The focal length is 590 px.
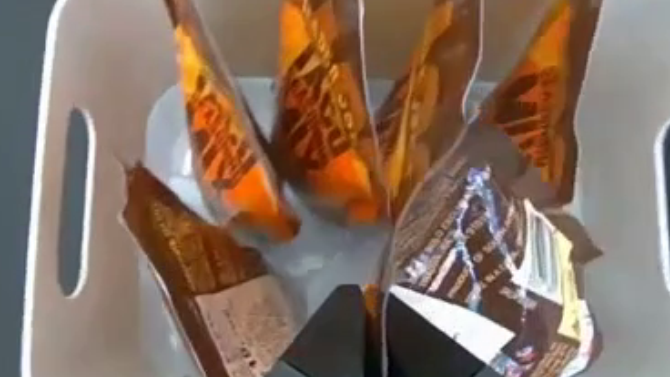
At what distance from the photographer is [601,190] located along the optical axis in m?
0.230

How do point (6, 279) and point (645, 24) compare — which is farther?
point (6, 279)

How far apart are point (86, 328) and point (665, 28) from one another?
0.202 m

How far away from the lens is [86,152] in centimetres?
24.3

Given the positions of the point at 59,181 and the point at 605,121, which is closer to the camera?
the point at 59,181

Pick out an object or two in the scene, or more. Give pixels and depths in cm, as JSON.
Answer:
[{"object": "white bin", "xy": [81, 40], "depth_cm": 17.3}]

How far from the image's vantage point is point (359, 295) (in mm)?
98

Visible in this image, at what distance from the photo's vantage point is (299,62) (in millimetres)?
153

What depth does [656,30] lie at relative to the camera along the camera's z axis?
0.619ft

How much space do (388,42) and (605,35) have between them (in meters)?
0.072

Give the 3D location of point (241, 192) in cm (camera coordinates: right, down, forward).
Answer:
(-2.7, 0.1, 16.6)

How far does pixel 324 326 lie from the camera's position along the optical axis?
0.275 feet

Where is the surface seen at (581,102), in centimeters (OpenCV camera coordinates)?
(9.5, -3.3, 23.3)

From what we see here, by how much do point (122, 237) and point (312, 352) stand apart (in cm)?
15.5

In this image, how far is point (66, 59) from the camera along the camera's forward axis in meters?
0.168

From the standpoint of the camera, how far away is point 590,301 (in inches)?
9.18

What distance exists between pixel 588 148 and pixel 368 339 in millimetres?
189

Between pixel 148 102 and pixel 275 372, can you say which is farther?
pixel 148 102
